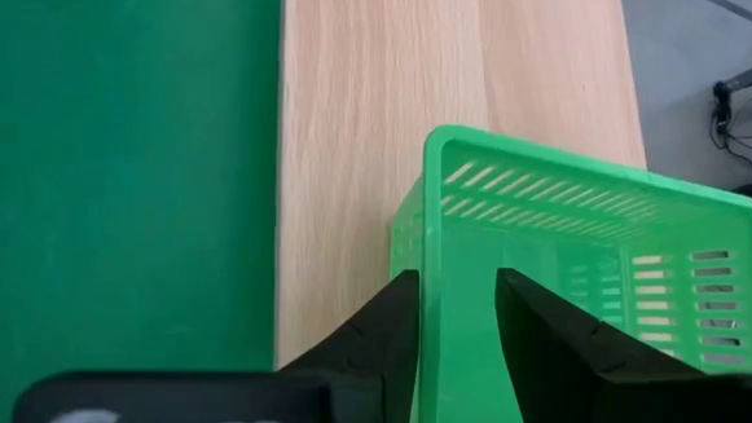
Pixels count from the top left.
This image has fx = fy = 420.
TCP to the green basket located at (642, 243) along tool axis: 7.3 cm
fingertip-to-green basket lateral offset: Right 8.9 cm
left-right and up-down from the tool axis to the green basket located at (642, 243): Right 8.9 cm / down 2.1 cm
